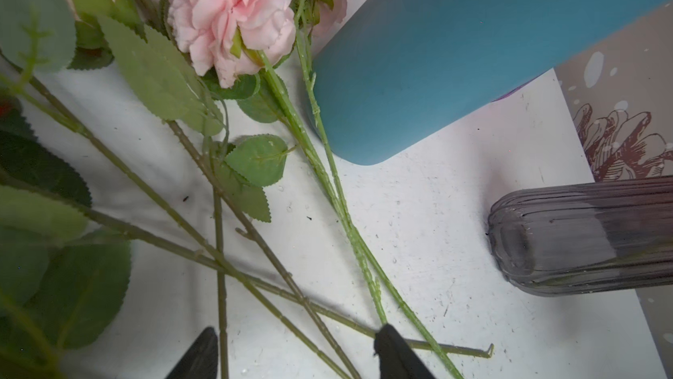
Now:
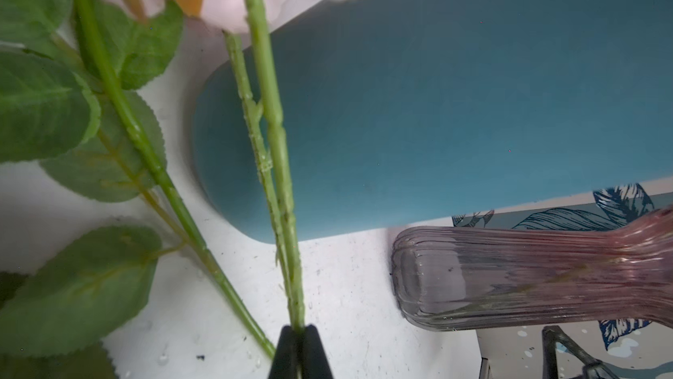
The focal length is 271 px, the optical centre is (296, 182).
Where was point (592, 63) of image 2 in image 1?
out of view
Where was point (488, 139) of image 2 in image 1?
[458, 36]
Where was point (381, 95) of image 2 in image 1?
[399, 31]
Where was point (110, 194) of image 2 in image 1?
[266, 121]
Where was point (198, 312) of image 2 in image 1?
[309, 194]
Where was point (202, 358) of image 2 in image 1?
[311, 220]
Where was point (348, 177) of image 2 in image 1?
[390, 87]
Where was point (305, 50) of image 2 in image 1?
[362, 23]
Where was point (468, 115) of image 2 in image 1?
[444, 26]
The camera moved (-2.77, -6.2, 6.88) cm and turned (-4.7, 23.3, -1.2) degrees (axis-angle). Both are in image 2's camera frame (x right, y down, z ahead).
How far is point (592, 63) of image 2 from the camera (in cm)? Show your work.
In image 1: out of view, so can't triangulate
Depth by eye ≈ 5.6 cm
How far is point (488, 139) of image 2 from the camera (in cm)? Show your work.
In image 1: (458, 36)
Lens distortion: small, but non-square pixels can throw off triangulation
Depth by eye ≈ 6.9 cm
